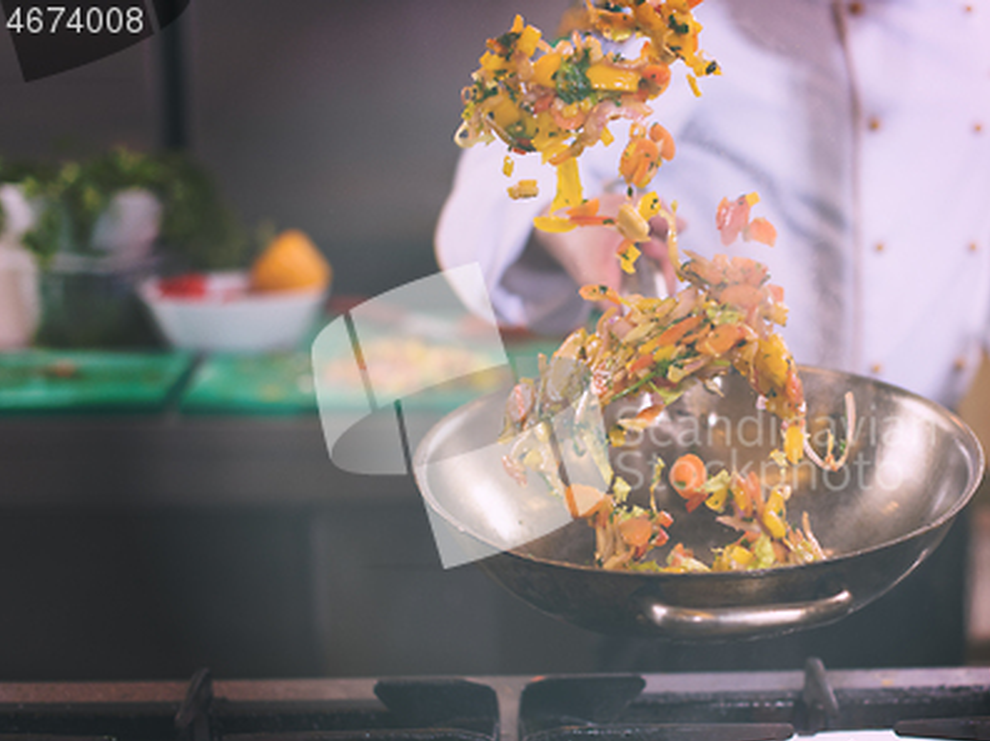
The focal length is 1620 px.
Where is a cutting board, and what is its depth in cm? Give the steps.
Position in the image: (300, 385)
Endpoints: (185, 395), (534, 370)
Size in pixels = √((534 − 185)² + (395 − 370)²) = 350 px
True size ≈ 35.2 cm
Distance = focal length × true size ÷ size in pixels = 1620 × 35.2 ÷ 350 = 162.9 cm
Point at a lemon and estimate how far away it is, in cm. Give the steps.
Position in the image: (290, 265)
Endpoints: (253, 270), (325, 260)
Size in pixels = √((325 − 253)² + (270 − 260)²) = 73 px
True size ≈ 7.6 cm
Distance = focal length × true size ÷ size in pixels = 1620 × 7.6 ÷ 73 = 168.7 cm
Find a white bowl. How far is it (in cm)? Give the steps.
Position in the image: (233, 315)
Endpoints: (148, 308), (315, 318)
Size in pixels = √((315 − 148)² + (318 − 308)²) = 167 px
True size ≈ 17.3 cm
Distance = focal length × true size ÷ size in pixels = 1620 × 17.3 ÷ 167 = 167.8 cm
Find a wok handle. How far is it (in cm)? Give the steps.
Position in the image: (746, 617)
Endpoints: (652, 622), (851, 607)
Size in pixels = √((851 − 652)² + (622 − 607)²) = 200 px
True size ≈ 12.5 cm
Distance = focal length × true size ÷ size in pixels = 1620 × 12.5 ÷ 200 = 101.2 cm
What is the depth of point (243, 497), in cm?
162.4
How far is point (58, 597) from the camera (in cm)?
164.5
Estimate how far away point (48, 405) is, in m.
1.609
